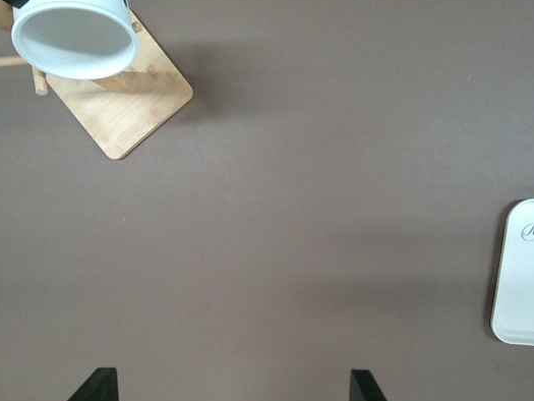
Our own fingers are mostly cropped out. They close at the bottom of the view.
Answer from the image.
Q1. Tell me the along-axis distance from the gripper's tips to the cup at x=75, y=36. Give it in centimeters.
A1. 17.8 centimeters

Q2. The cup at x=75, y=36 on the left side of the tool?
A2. Yep

